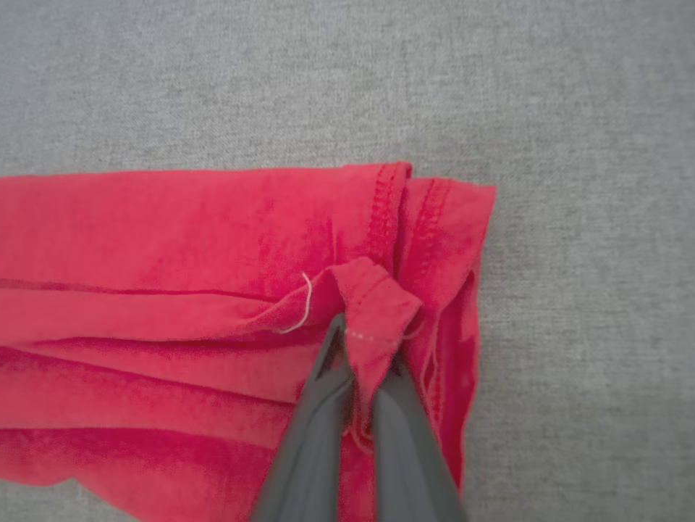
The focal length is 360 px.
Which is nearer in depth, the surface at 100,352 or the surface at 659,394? the surface at 659,394
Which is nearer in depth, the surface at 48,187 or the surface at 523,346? the surface at 523,346
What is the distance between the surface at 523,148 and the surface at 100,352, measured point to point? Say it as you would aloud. six inches
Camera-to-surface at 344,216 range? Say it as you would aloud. four inches
